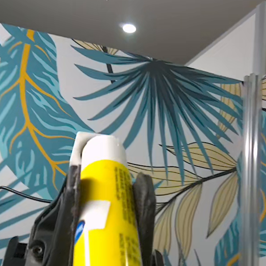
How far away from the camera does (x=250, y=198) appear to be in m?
0.79

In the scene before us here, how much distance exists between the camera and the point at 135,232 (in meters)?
0.11

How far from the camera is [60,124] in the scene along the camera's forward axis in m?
0.64

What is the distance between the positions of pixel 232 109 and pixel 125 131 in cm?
31.4

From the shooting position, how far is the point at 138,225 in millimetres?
117

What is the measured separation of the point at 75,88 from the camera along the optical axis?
2.151ft

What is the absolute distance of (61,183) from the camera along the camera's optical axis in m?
0.62

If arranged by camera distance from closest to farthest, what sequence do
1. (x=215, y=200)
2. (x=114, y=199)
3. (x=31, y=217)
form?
1. (x=114, y=199)
2. (x=31, y=217)
3. (x=215, y=200)

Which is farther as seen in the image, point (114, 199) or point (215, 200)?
point (215, 200)

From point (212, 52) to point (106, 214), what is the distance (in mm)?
1248

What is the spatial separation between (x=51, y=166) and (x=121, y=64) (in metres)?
0.27

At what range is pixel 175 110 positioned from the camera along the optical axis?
750 mm

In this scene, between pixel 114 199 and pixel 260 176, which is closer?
pixel 114 199

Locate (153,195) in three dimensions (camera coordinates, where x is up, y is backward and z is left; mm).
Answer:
(-23, -118, -8)

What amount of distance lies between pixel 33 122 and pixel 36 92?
61mm

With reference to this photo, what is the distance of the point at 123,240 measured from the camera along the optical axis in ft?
0.33

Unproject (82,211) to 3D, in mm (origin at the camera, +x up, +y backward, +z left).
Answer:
(-28, -111, 20)

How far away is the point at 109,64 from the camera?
0.69m

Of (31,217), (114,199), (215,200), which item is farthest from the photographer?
(215,200)

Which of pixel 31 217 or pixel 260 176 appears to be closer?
pixel 31 217

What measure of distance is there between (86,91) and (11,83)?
0.519 feet

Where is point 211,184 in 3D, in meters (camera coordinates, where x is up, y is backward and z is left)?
(-0.123, -0.774, -0.195)

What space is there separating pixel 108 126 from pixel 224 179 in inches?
13.21
